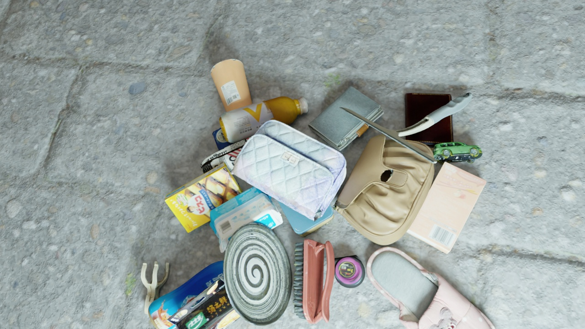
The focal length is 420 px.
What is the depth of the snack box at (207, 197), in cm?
85.6
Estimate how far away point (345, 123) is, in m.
0.871
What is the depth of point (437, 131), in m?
0.855
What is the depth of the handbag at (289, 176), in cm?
78.7
